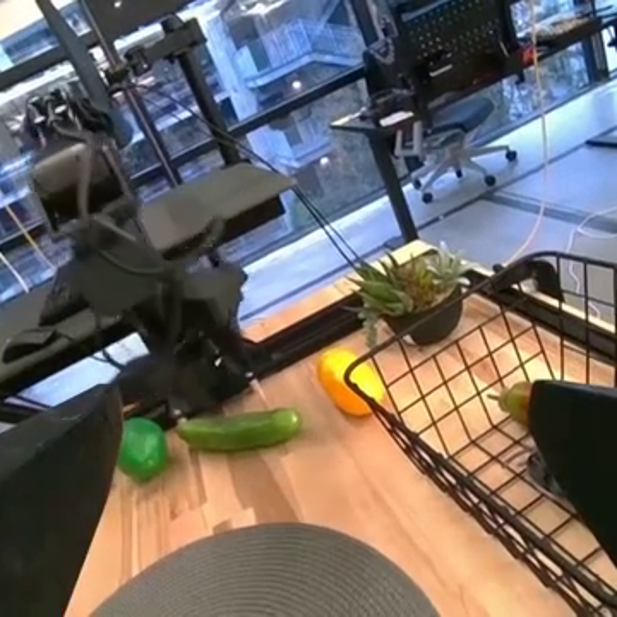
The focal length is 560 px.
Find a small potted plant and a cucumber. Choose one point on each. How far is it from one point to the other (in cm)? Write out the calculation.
Small potted plant: pixel (410, 292), depth ≈ 62.6 cm
Cucumber: pixel (245, 431), depth ≈ 62.2 cm
Offset across the image ≈ 24.2 cm
Depth offset = 62.6 − 62.2 = 0.4 cm
Distance = √(offset across the image² + depth offset²) = √(24.2² + 0.4²) = 24.2 cm
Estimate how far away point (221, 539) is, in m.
0.520
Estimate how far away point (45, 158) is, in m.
0.463
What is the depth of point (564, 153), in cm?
343.4
